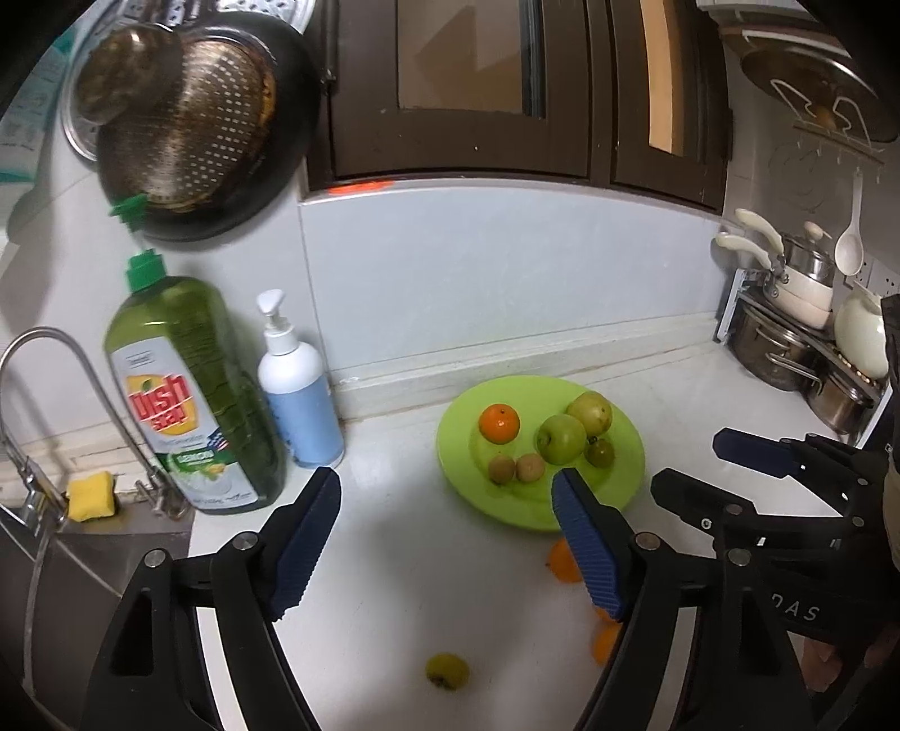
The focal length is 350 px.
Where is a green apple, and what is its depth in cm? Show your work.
Pixel: (561, 437)
Endpoints: (542, 457), (579, 420)
Size in pixels = sqrt((579 - 542)^2 + (457 - 420)^2) = 52 px
Physical size ≈ 4.9 cm
Distance from the camera = focal length * physical size / size in pixels = 350 * 4.9 / 52 = 33.0 cm
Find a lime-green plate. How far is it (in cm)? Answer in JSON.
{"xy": [539, 397], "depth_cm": 41.0}
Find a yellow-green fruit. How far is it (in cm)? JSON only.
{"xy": [448, 671], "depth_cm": 16.3}
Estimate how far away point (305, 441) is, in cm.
29.6
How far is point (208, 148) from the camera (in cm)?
17.4
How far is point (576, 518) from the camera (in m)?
0.092
